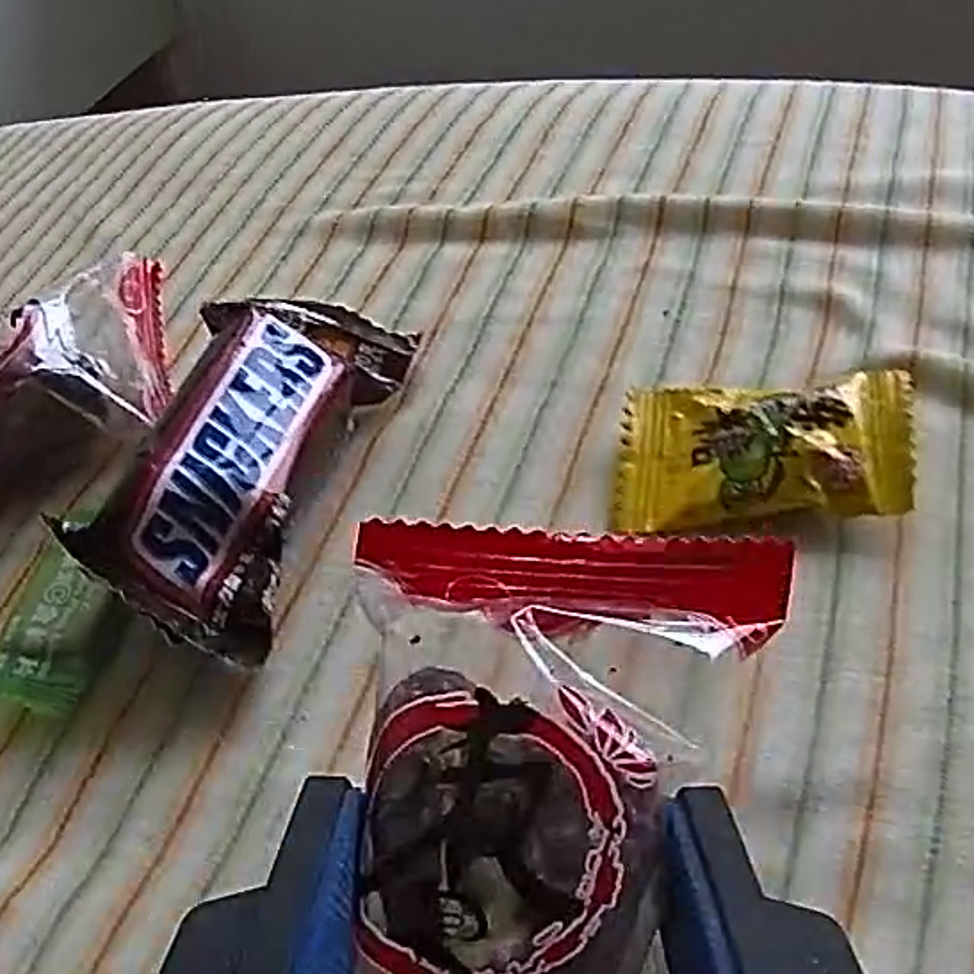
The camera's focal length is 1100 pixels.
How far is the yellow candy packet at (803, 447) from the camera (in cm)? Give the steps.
Physical size ~ 4.7 cm
Edge pixels: (617, 462), (910, 439)
Size in pixels = sqrt((910 - 617)**2 + (462 - 439)**2) = 294 px
Distance from the camera = focal length * physical size / size in pixels = 1100 * 4.7 / 294 = 17.6 cm
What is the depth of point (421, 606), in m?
0.129
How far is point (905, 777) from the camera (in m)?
0.134
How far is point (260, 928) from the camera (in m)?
0.088
